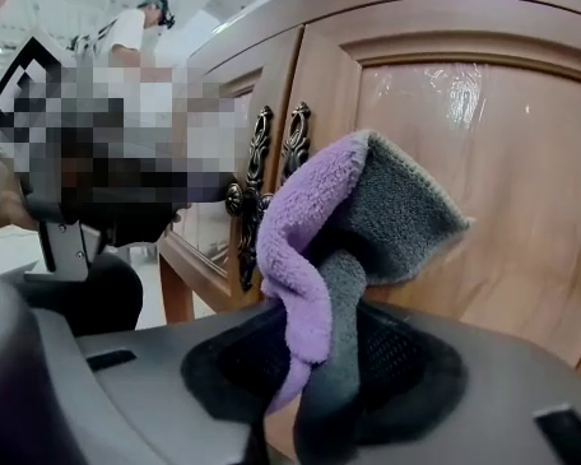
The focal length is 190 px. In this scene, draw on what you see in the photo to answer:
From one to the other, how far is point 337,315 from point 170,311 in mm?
422

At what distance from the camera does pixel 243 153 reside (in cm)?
15.1

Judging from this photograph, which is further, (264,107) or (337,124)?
(264,107)

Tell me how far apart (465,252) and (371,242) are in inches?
1.89

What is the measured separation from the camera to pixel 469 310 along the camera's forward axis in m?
0.070

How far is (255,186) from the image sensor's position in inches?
5.43

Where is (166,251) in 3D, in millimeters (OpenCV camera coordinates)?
(-205, 35, 302)

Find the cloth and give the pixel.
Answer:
(334,213)

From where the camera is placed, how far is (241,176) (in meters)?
0.155

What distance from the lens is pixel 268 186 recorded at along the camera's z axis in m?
0.133

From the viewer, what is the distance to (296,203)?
81 millimetres

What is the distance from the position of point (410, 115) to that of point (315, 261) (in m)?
0.094

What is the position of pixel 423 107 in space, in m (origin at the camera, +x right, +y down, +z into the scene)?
(0.066, -0.063, 0.070)

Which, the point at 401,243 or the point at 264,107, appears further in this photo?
the point at 264,107

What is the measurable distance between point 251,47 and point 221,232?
0.626ft

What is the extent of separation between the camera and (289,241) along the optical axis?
0.085 m

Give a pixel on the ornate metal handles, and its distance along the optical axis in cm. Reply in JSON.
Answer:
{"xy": [259, 167], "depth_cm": 13.3}

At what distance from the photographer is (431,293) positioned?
0.084 metres

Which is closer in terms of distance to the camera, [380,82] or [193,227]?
[380,82]
